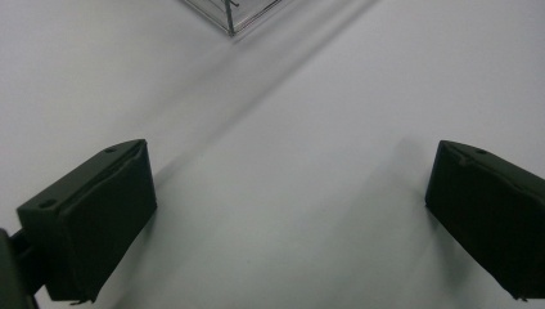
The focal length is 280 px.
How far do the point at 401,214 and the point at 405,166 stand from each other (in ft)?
0.059

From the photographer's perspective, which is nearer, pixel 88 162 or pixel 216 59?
pixel 88 162

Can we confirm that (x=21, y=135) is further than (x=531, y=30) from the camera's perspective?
No

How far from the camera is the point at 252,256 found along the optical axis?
0.296 feet

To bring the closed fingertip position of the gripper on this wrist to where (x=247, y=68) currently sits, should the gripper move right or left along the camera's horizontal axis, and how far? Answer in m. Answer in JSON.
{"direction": "left", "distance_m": 0.021}

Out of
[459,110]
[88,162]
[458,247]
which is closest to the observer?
[88,162]

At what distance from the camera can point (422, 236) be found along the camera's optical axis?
3.66 inches

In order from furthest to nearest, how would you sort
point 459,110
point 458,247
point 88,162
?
point 459,110 > point 458,247 > point 88,162

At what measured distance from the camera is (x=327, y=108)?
0.112m

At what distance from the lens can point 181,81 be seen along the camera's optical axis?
116 mm

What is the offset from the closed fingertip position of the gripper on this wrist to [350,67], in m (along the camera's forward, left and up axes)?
(0.008, -0.024, 0.039)

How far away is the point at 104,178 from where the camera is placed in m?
0.065

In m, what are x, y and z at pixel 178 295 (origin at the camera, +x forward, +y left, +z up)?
(0.086, 0.029, -0.043)

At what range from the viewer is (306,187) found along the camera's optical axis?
9.9 cm

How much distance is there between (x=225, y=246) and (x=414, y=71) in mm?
105

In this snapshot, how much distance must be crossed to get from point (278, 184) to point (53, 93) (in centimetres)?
10.0

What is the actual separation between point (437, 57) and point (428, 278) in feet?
0.304

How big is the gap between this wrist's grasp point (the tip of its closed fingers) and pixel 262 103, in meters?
0.026

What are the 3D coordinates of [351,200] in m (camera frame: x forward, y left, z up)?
(0.098, -0.028, -0.016)

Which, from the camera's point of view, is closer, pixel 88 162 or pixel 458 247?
pixel 88 162

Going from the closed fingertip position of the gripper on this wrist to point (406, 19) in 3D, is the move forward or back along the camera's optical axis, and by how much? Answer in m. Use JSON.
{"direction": "forward", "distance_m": 0.020}

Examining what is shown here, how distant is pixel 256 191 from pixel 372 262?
0.045 metres

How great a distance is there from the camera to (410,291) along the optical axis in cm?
8.7

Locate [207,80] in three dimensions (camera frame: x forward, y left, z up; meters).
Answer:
(0.116, 0.027, 0.031)

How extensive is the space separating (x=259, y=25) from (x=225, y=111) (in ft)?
0.157

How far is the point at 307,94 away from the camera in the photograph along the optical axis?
114 mm

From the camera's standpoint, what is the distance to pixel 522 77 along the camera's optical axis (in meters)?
0.119
